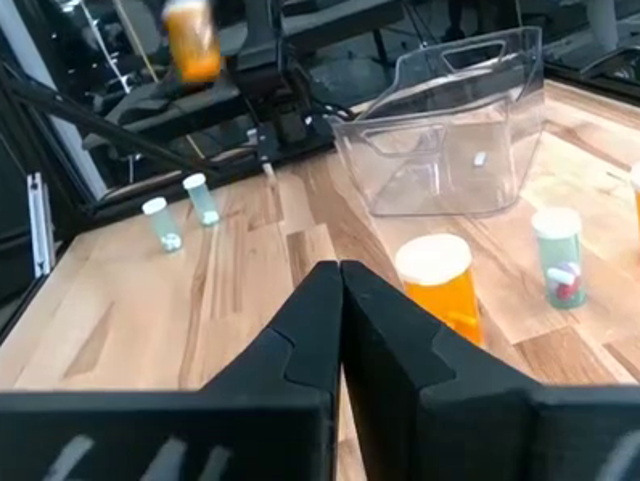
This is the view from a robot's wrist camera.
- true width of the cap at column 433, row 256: 0.04 metres
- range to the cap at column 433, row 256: 0.32 metres
